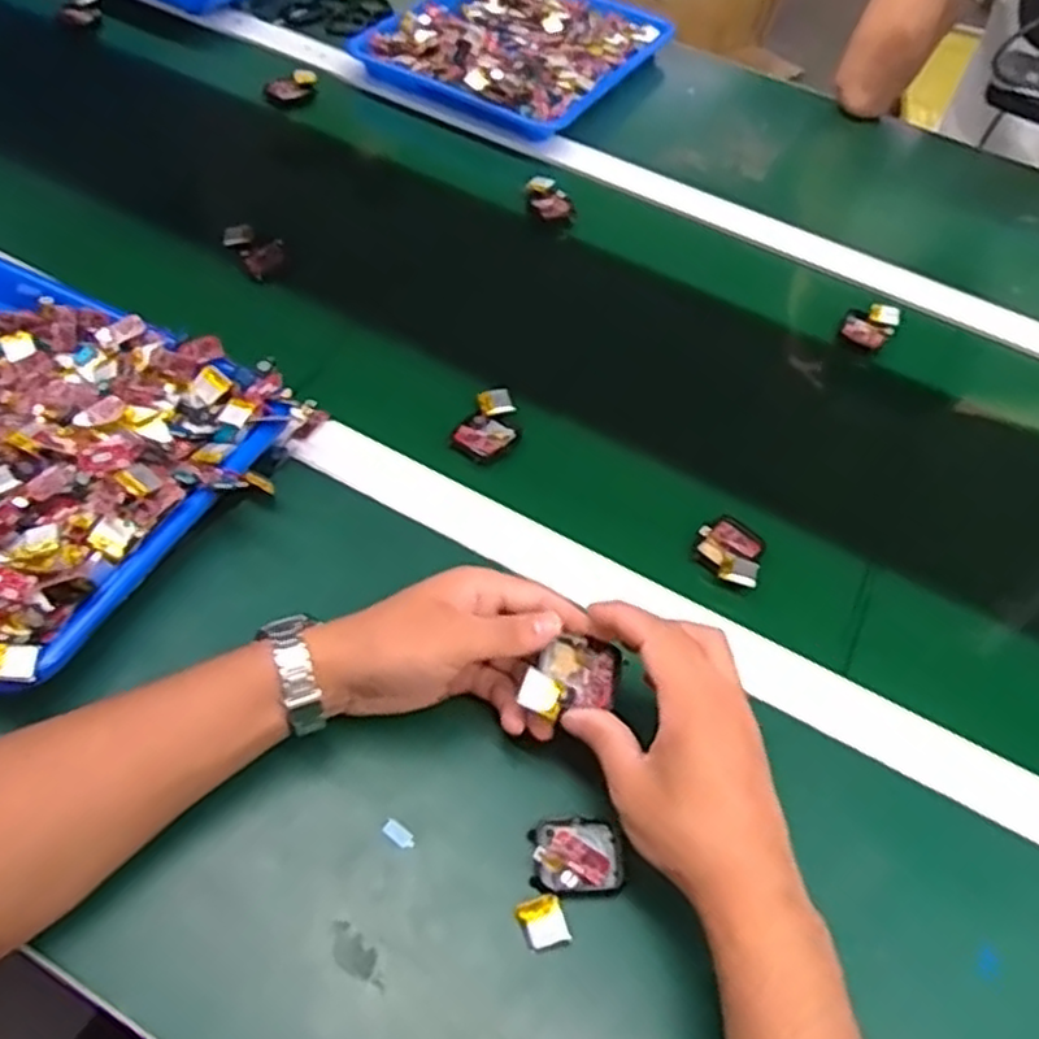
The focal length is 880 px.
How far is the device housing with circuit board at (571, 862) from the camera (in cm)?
43.6
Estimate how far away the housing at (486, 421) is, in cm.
61.4
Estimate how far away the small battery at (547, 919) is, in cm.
41.7
